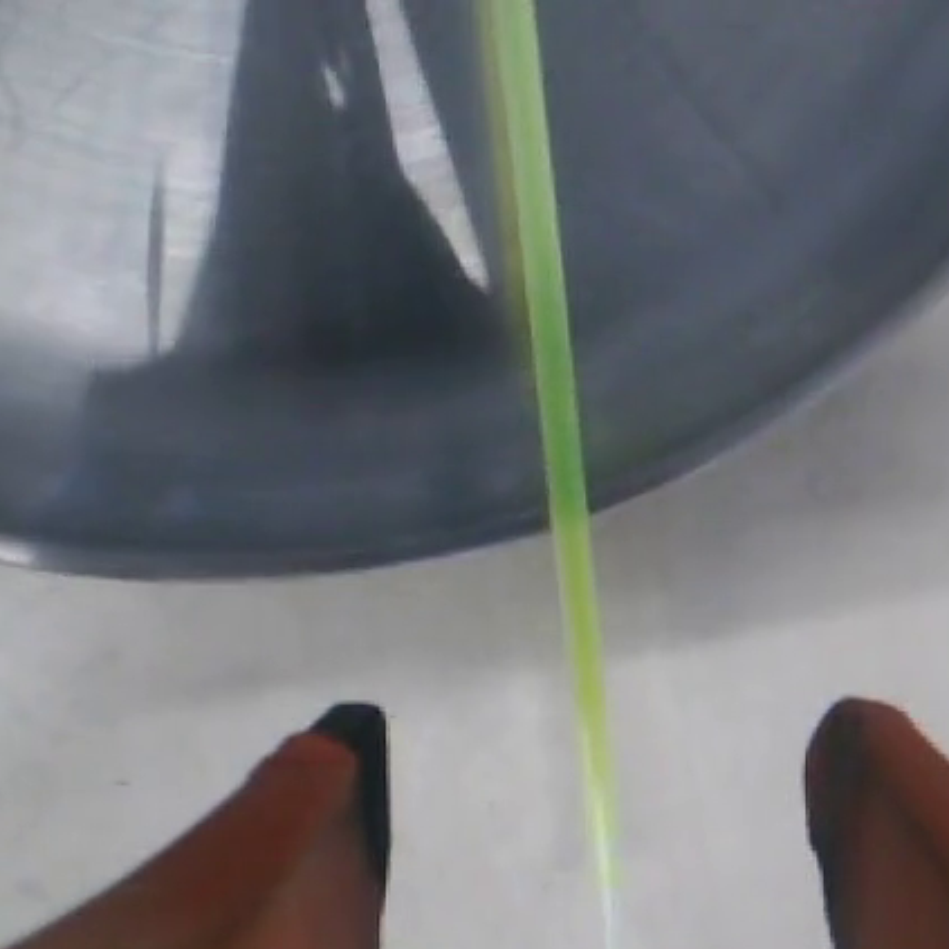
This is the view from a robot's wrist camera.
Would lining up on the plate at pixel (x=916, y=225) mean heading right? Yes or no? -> Yes.
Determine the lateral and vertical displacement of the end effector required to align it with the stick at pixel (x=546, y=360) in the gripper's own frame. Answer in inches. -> Left 0.4 in and up 1.3 in.
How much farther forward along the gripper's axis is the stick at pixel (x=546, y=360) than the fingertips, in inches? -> Approx. 2.1 in.
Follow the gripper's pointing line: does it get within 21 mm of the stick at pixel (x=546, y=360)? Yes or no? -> No.
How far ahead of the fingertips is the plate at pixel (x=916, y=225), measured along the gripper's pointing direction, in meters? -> Approx. 0.060 m.
